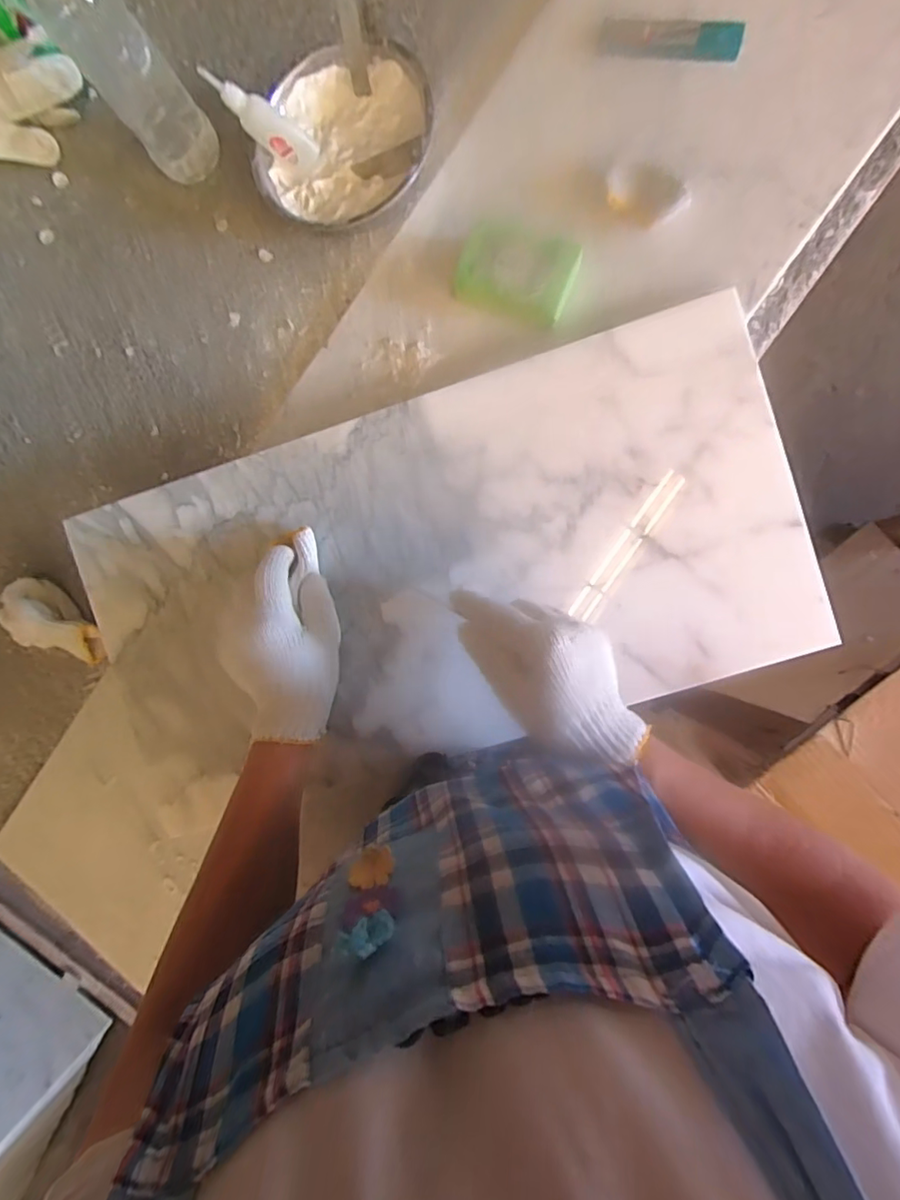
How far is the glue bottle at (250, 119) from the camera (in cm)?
45.5
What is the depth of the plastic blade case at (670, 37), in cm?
44.7
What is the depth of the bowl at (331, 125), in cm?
47.6
